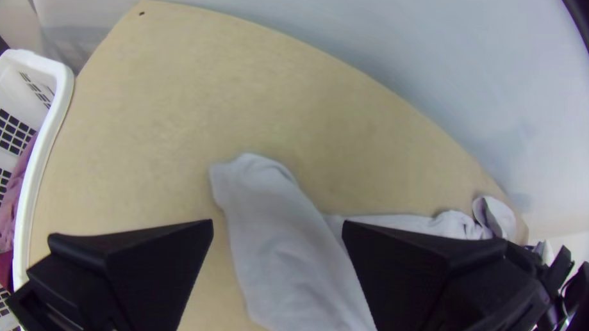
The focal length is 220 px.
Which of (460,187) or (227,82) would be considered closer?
(227,82)

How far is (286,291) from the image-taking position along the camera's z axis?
0.158 m

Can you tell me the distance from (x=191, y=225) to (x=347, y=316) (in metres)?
0.174

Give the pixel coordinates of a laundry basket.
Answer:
[47,147]

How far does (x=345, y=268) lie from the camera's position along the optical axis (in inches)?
6.78

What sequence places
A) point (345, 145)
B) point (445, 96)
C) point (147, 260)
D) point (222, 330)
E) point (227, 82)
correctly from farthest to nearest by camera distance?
point (445, 96)
point (345, 145)
point (227, 82)
point (222, 330)
point (147, 260)

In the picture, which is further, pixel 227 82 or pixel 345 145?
pixel 345 145

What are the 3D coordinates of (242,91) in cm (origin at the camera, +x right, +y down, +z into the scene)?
(-4.4, -6.3, 17.8)

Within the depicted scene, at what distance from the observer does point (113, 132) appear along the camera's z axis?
13.7cm

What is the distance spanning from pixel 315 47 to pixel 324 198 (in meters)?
0.158

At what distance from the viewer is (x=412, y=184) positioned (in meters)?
0.219

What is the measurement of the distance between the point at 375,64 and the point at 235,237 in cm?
23.5

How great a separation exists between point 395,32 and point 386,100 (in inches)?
3.14

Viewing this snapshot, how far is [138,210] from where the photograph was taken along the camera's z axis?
134 millimetres

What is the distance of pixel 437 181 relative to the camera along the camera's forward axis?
0.771 ft

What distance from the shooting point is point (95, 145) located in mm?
129

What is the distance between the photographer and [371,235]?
82 millimetres

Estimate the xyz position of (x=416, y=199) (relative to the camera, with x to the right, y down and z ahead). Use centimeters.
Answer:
(13.6, 3.7, 21.7)
